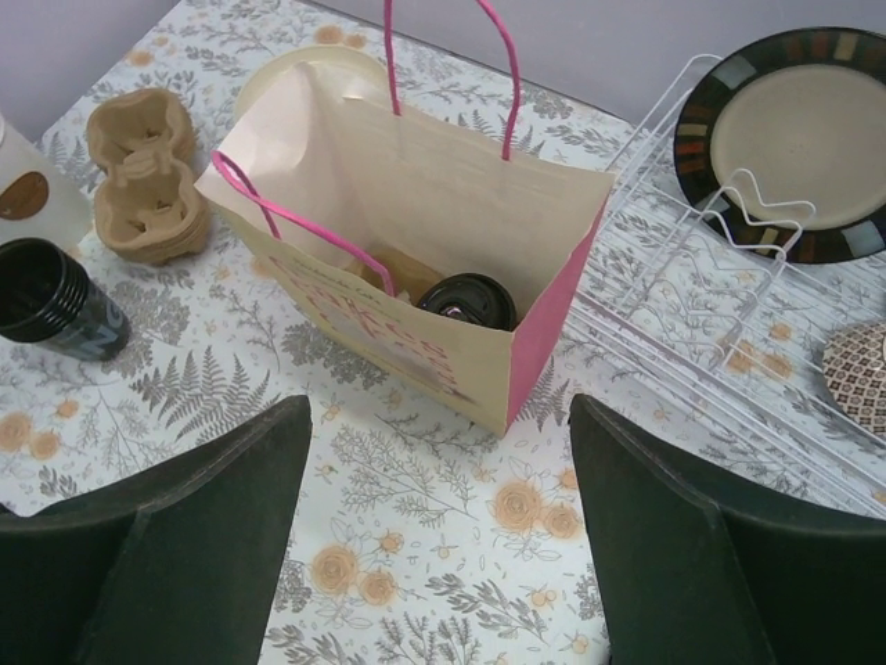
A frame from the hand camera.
how far till the fingertips are even with the takeout coffee seen at (468, 301)
Roughly is fine.
Answer: That'd be 216 millimetres.
Estimate the camera's range to the open paper bag seen at (416, 263). Roughly is fine.
Answer: Its depth is about 538 millimetres.
Work out how far left or right the takeout coffee seen at (468, 301) is from the claw. Roughly is fine.
Answer: Looks like 20 millimetres right.
